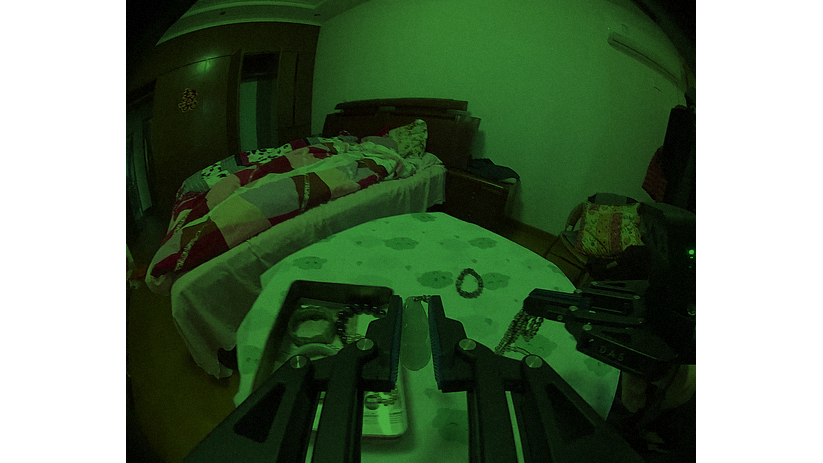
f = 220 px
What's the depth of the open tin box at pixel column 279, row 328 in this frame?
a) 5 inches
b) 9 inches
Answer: b) 9 inches
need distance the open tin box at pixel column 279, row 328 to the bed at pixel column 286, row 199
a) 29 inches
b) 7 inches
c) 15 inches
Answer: a) 29 inches
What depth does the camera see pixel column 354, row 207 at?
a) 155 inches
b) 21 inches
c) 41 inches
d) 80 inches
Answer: c) 41 inches
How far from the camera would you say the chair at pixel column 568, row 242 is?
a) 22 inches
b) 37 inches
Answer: b) 37 inches
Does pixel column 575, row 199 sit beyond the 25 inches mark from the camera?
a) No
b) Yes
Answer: b) Yes
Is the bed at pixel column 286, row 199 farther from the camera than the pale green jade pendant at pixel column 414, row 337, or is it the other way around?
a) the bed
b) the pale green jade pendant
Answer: a) the bed
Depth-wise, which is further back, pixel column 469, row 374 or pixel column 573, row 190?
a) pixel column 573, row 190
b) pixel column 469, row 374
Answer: a) pixel column 573, row 190
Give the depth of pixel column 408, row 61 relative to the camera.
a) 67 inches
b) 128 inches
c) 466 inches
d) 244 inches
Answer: a) 67 inches
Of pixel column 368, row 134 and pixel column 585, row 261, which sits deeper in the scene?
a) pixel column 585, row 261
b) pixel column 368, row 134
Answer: b) pixel column 368, row 134
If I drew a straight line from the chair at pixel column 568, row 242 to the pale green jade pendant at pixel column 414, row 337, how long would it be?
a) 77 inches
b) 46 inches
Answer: b) 46 inches
